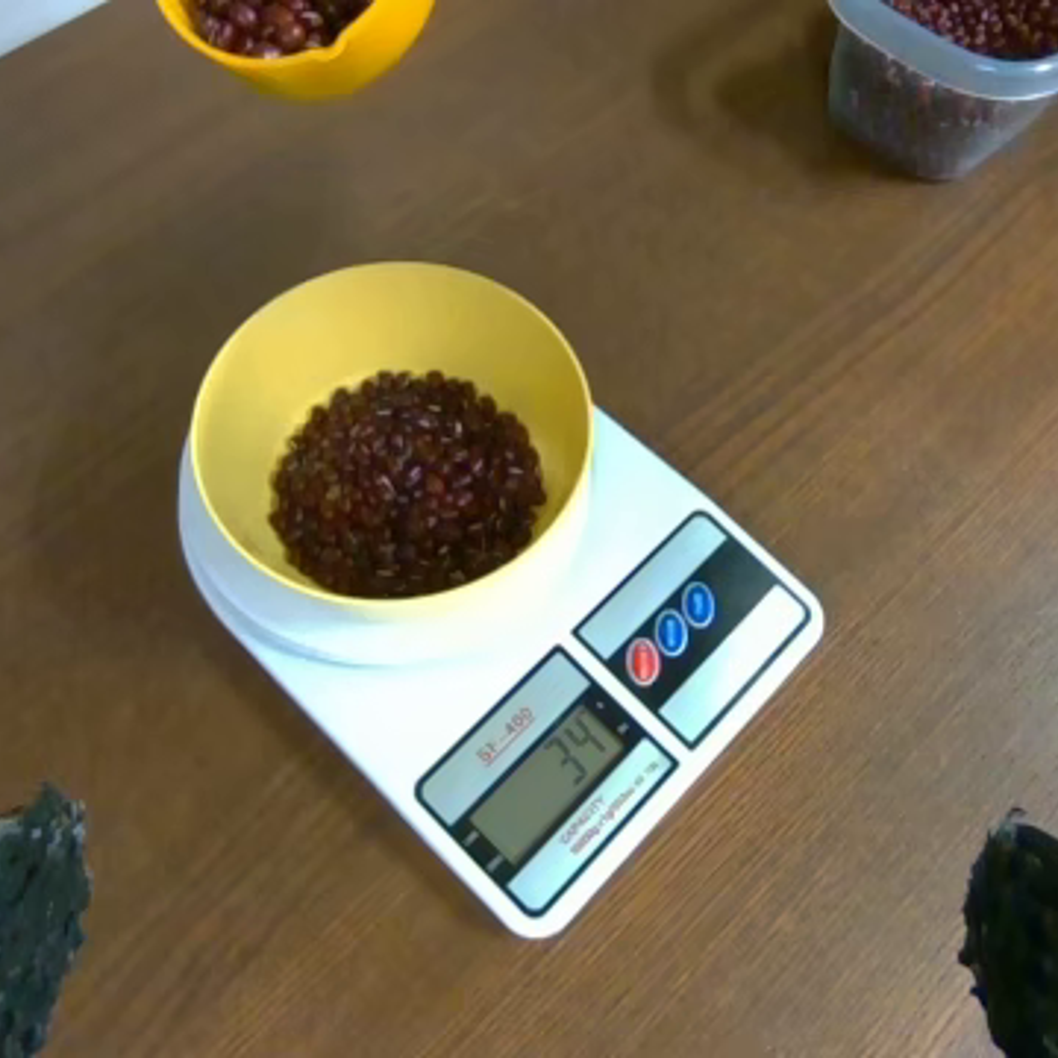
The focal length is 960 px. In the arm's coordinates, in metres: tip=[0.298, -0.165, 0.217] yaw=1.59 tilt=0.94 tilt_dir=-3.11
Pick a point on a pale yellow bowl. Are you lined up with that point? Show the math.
Pale yellow bowl: at (380, 318)
Where the gripper would land if lowered straight down: (541, 977)
Error right in the picture ≈ -0.056 m
Error up in the picture ≈ 0.198 m
Picture right, in the arm's axes = (cos(yaw), sin(yaw)) = (cos(1.59), sin(1.59)) = (-0.019, 1.000)
Picture up, in the arm's axes = (-sin(yaw), cos(yaw)) = (-1.000, -0.019)
Move = error right * picture right + error up * picture up = -0.056 * (-0.019, 1.000) + 0.198 * (-1.000, -0.019) = (-0.197, -0.060) m
Target = tip + move = (0.298, -0.165) + (-0.197, -0.060) = (0.101, -0.225) m
Length of the move = sqrt((-0.197)^2 + (-0.060)^2) = 0.206 m
Lined up (within 0.02 m)? 0.206 >= 0.02, so no
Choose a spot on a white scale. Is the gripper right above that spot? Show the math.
White scale: at (530, 745)
Where the gripper would land if lowered straight down: (541, 977)
Error right in the picture ≈ -0.004 m
Error up in the picture ≈ 0.067 m
Picture right, in the arm's axes = (cos(yaw), sin(yaw)) = (cos(1.59), sin(1.59)) = (-0.019, 1.000)
Picture up, in the arm's axes = (-sin(yaw), cos(yaw)) = (-1.000, -0.019)
Move = error right * picture right + error up * picture up = -0.004 * (-0.019, 1.000) + 0.067 * (-1.000, -0.019) = (-0.067, -0.005) m
Target = tip + move = (0.298, -0.165) + (-0.067, -0.005) = (0.231, -0.170) m
Length of the move = sqrt((-0.067)^2 + (-0.005)^2) = 0.067 m
Lined up (within 0.02 m)? 0.067 >= 0.02, so no
